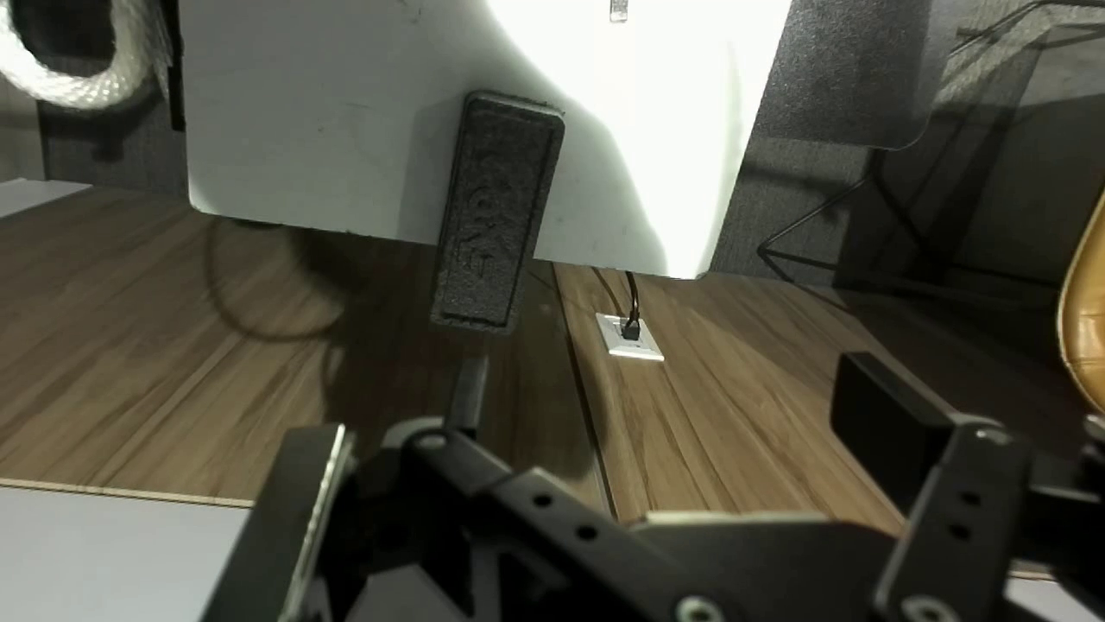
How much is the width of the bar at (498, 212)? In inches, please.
2.0 inches
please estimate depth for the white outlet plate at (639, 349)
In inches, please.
39.1 inches
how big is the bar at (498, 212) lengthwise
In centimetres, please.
13.2 centimetres
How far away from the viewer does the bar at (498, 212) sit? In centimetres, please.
34.1 centimetres
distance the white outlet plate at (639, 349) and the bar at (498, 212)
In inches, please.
26.8 inches
